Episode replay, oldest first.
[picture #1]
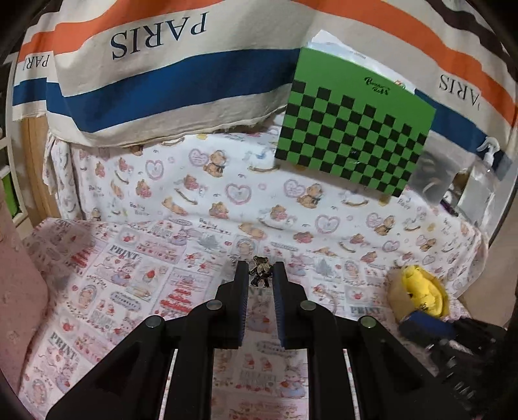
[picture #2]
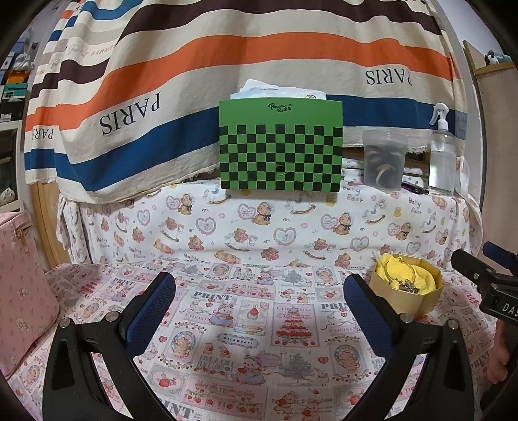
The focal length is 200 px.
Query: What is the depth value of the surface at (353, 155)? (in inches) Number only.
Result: 15.0
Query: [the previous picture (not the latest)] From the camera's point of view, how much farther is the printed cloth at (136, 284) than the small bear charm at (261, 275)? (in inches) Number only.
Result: 2.6
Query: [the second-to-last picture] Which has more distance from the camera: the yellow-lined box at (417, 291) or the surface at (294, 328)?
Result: yellow-lined box at (417, 291)
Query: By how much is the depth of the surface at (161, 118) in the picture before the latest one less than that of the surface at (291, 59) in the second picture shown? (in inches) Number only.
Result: 3.3
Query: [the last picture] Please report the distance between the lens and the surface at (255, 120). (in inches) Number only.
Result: 9.7
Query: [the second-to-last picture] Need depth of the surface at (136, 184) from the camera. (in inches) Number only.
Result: 10.7
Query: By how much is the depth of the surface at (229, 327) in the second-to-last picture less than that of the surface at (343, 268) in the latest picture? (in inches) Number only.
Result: 9.8
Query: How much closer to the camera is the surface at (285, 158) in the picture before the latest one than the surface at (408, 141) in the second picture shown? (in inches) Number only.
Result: 3.6
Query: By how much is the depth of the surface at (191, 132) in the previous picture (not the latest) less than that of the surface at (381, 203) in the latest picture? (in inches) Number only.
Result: 2.0
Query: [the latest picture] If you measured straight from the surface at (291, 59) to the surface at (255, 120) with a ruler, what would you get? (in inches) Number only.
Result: 7.5
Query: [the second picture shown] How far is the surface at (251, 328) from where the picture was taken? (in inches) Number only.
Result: 8.0
